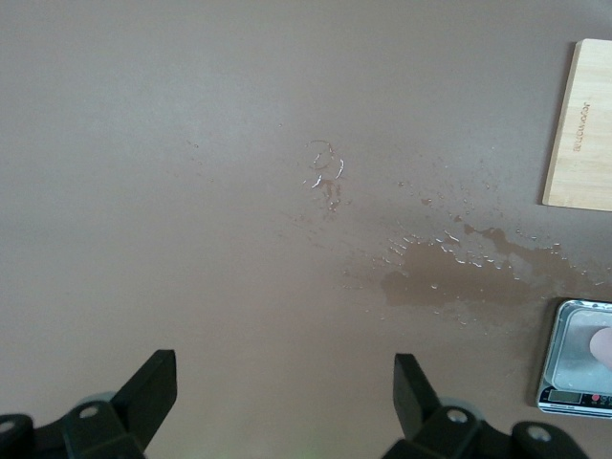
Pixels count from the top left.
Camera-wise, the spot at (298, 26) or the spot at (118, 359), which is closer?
spot at (298, 26)
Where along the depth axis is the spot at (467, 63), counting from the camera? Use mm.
542
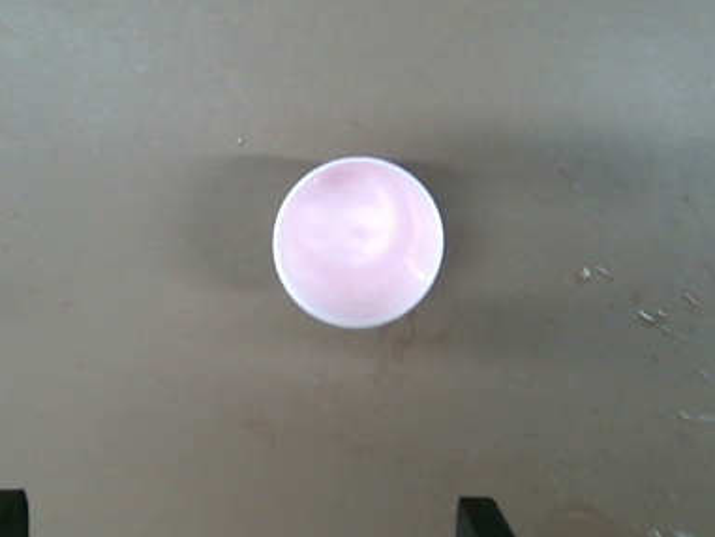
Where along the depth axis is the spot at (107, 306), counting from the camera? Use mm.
406
